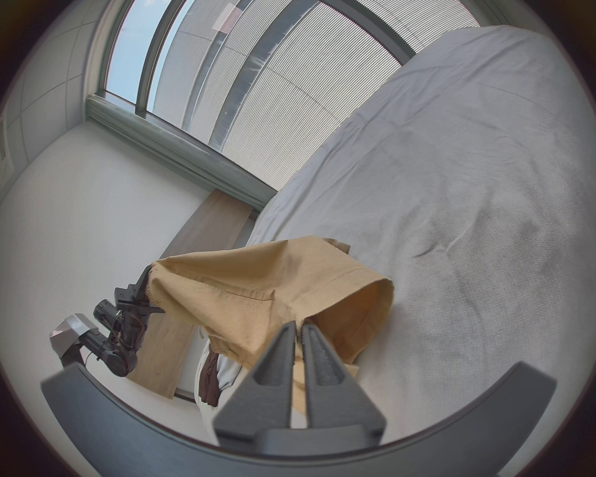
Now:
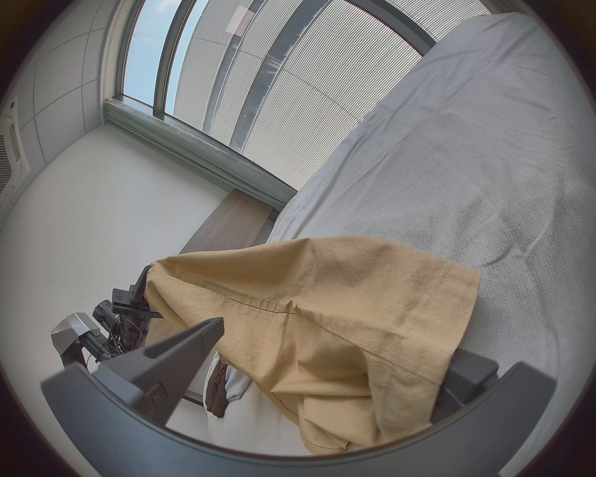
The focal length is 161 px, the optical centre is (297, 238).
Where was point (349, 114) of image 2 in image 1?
[330, 115]
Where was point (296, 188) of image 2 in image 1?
[276, 189]
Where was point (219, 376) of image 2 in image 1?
[211, 367]
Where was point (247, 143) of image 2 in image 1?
[227, 141]
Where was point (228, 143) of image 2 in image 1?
[208, 140]
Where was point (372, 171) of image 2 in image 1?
[342, 179]
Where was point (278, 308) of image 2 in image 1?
[264, 296]
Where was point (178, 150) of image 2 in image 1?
[159, 149]
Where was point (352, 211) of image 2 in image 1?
[324, 214]
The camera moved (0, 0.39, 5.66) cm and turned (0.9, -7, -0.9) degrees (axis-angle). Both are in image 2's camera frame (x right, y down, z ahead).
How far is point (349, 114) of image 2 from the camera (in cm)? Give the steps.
Same point in image 1: (330, 115)
Lens distortion: too large to triangulate
Depth ≈ 84.0 cm
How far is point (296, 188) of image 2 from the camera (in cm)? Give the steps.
Same point in image 1: (276, 189)
Lens distortion: small
With the camera's turn undone = (276, 189) rotated by (-0.9, 7, 0.9) degrees = (297, 192)
Parallax in y = 192 - 188 = 4 px, too small to triangulate
Depth ≈ 132.7 cm
